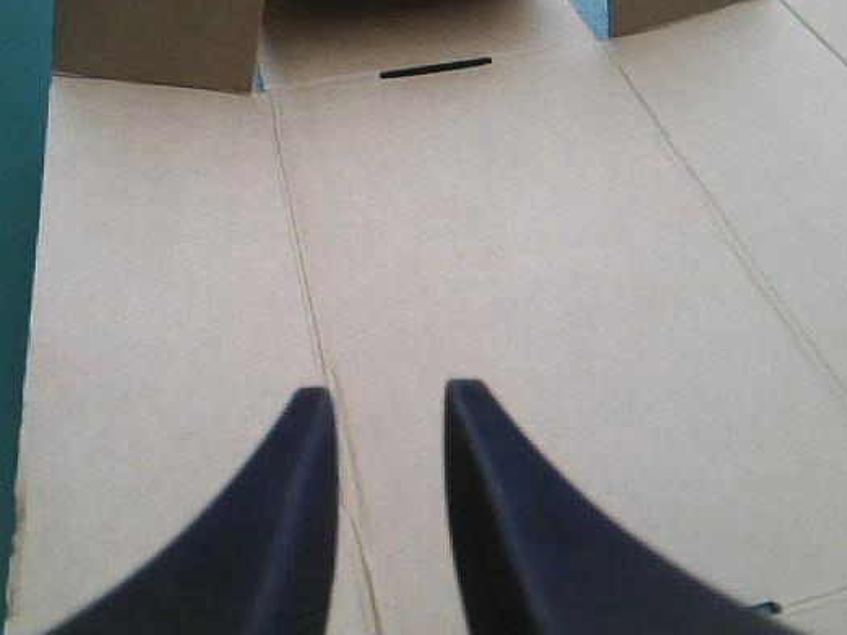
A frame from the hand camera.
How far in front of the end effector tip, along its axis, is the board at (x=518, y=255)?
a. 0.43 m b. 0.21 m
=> b
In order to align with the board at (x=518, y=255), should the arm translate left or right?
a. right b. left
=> a
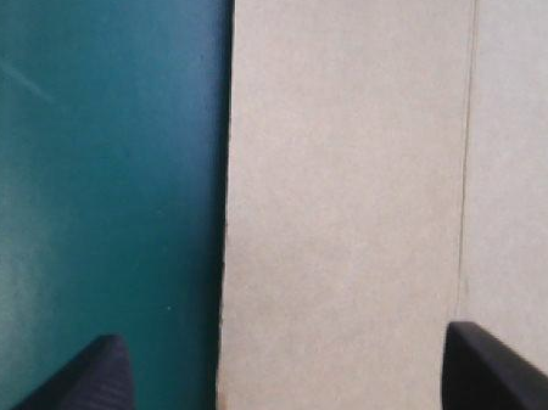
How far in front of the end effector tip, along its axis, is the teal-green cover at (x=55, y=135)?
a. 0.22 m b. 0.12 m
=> b
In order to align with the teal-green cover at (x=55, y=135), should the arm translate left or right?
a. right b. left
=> b
